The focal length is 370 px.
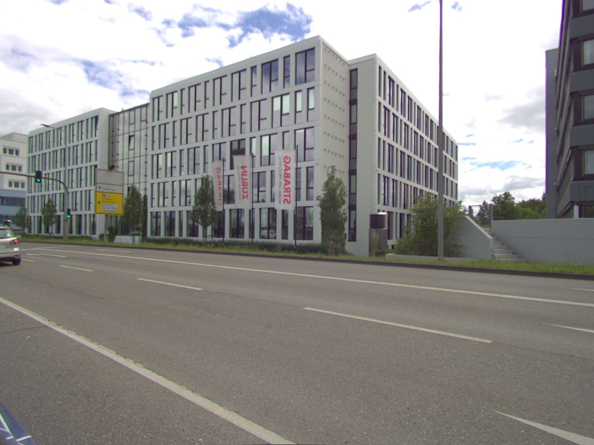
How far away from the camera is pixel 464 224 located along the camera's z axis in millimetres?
17729

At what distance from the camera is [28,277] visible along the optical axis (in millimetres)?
10943

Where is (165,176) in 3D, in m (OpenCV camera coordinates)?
(-16.05, -5.48, 44.76)

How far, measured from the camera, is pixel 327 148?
112 feet

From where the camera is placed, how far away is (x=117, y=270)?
12.7m

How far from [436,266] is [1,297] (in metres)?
11.3

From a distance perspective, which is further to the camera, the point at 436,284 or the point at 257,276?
the point at 257,276

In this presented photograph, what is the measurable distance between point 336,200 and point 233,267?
37.2 feet

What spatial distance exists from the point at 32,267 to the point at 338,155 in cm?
2738

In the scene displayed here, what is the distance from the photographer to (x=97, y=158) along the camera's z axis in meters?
53.8

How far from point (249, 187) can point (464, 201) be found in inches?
615

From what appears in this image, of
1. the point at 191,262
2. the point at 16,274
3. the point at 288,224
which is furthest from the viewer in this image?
the point at 288,224

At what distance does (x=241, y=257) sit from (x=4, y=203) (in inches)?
3306

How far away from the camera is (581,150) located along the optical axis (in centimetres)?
2324

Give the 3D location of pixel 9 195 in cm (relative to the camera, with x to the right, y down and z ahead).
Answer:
(-5997, -548, 7569)

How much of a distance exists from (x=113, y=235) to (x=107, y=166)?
399 inches

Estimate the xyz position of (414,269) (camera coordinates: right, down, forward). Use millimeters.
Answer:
(3614, 1392, 11481)

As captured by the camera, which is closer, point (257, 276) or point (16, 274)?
point (257, 276)

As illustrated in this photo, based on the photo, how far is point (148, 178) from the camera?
46245mm

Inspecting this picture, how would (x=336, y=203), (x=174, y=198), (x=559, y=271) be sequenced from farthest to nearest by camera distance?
(x=174, y=198)
(x=336, y=203)
(x=559, y=271)

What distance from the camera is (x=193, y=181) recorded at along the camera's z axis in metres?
41.7

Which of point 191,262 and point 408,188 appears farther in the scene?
point 408,188

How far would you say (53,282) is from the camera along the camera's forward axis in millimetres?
9930
